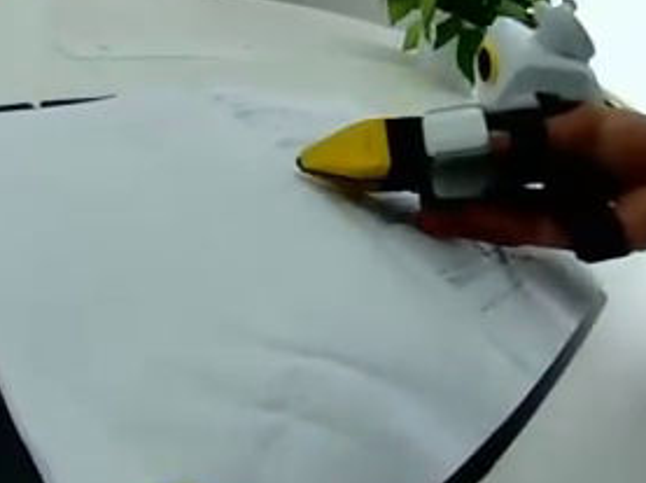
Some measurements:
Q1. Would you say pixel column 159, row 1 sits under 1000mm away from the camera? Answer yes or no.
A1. Yes.

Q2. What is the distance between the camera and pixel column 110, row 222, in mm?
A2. About 197mm.

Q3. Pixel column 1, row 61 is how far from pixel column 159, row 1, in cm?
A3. About 49.0cm.

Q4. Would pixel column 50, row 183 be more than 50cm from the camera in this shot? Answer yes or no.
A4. No.

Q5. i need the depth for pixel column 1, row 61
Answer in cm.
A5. About 32.9cm.

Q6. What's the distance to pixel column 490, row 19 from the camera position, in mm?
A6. About 788mm.

